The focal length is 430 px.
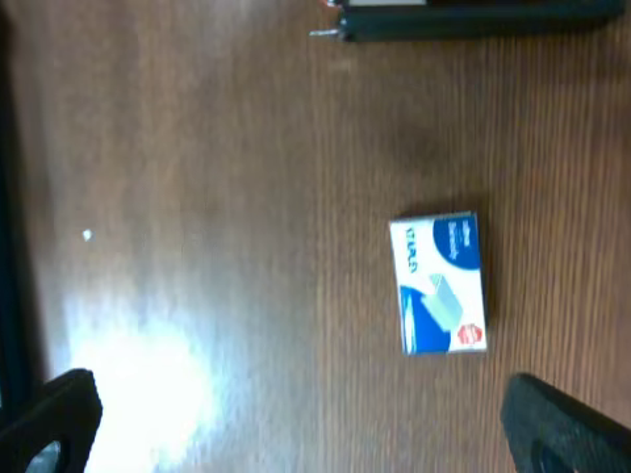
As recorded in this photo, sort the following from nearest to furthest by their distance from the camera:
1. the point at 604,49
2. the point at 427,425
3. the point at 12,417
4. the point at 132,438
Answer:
the point at 12,417, the point at 604,49, the point at 427,425, the point at 132,438

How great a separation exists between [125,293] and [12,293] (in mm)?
59

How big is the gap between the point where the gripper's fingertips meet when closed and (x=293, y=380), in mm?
101

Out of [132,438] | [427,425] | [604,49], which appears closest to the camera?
[604,49]

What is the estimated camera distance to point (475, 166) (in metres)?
0.169

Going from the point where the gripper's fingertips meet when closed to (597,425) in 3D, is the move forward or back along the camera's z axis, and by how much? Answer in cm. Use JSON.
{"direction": "back", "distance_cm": 2.5}

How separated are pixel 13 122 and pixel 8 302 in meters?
0.086

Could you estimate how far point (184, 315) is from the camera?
19.5cm

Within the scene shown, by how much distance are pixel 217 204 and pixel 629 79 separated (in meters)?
0.166

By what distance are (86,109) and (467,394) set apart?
0.210 metres

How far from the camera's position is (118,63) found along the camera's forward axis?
186mm

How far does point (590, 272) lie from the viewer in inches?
6.58

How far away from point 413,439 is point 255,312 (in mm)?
88

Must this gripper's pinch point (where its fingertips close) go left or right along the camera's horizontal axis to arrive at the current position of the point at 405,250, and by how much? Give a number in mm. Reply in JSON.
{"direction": "right", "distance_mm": 37}

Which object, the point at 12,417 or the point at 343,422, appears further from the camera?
the point at 343,422

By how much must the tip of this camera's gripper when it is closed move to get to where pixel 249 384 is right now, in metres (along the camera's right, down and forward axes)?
(-0.027, 0.033, 0.100)

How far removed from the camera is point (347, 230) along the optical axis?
18.0 cm

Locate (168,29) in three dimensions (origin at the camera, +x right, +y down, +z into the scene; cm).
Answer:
(-6.3, -8.9, 18.0)

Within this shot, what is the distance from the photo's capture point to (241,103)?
18.0 centimetres

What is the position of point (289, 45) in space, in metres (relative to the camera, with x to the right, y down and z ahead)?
(-0.011, -0.078, 0.174)

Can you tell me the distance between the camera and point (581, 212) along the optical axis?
16.5 cm

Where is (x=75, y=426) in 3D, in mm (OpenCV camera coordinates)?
(-49, 38, 84)

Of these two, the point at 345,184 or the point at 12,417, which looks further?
the point at 345,184

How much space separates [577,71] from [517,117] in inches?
1.02

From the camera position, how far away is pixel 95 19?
0.185 metres

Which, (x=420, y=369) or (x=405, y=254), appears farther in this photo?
(x=420, y=369)

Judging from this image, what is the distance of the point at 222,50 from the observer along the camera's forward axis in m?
0.178
